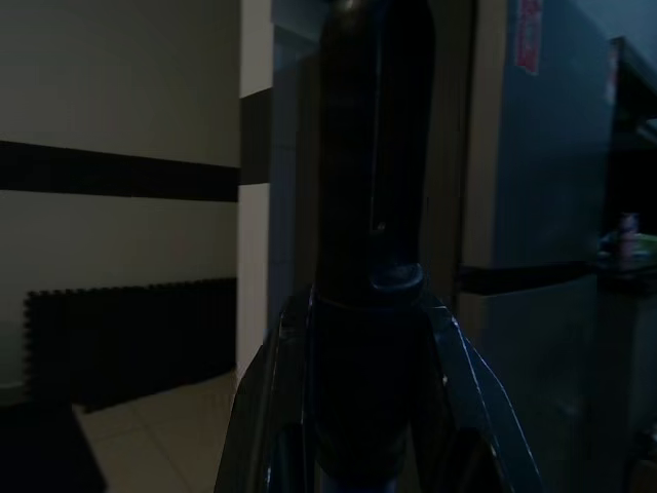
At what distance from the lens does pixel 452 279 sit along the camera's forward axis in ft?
2.28

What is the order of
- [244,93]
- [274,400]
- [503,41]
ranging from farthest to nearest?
[244,93]
[503,41]
[274,400]

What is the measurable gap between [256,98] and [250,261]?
0.42 m

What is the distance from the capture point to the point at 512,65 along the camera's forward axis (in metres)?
0.67

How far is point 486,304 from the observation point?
0.67 metres

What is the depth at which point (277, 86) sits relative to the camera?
998 millimetres

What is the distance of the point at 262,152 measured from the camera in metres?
1.02

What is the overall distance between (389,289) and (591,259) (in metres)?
1.10

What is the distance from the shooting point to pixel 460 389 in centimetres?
6.7

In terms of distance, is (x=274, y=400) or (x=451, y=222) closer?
(x=274, y=400)

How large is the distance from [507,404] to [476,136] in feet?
2.21

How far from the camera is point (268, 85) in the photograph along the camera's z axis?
1.00 m

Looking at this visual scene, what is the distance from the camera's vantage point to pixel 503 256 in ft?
2.25

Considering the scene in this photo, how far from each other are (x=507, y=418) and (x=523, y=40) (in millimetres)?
790

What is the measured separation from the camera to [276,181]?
100.8 centimetres

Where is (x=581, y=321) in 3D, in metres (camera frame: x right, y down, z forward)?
(0.596, 0.177, 0.948)

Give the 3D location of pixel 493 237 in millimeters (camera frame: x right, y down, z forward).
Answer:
(268, -16, 661)

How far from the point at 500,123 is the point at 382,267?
662 millimetres

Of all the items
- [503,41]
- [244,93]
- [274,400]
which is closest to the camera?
[274,400]

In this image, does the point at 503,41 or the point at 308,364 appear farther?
the point at 503,41

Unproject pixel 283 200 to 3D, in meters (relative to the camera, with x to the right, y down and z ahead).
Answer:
(-0.117, -0.117, 1.020)
